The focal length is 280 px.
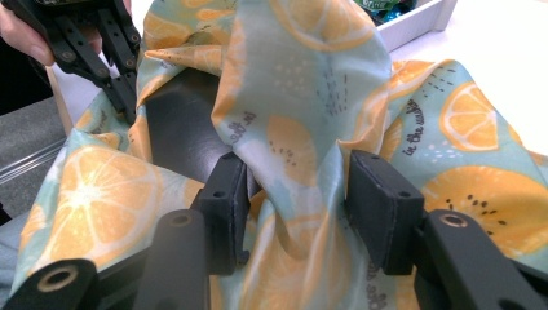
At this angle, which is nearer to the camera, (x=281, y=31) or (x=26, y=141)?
(x=281, y=31)

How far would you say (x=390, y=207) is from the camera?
2.89 inches

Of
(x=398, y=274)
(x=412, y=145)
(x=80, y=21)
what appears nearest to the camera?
(x=398, y=274)

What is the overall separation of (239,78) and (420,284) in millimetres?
79

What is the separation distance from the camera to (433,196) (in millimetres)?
109

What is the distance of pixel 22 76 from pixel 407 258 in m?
1.660

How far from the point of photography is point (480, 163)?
0.334 feet

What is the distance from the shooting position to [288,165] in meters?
0.095

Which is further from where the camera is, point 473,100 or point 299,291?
point 473,100

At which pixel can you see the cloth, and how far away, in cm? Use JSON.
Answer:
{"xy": [304, 78], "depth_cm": 9.3}

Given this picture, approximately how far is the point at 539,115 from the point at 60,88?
45.0 centimetres

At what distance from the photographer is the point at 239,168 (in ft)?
0.299

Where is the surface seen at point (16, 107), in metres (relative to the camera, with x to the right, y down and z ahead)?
(-1.191, -0.216, 1.291)

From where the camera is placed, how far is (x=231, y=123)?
9.7 cm

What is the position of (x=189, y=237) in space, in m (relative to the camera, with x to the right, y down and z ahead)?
(-0.018, 0.018, 0.061)

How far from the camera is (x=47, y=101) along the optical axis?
145.4cm

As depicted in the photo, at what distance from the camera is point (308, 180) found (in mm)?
95
